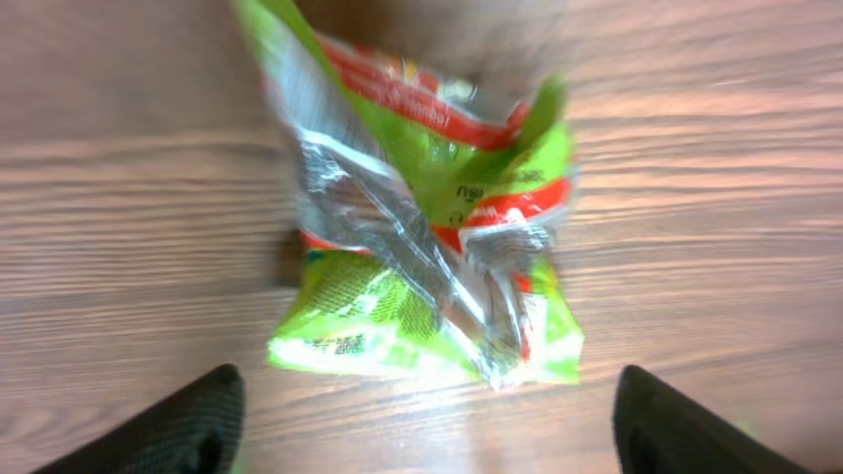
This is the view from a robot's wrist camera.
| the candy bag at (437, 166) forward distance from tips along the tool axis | 2.7 inches. |
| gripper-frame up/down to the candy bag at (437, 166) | 1.2 inches up. |
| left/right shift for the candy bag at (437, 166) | 0.2 inches right. |
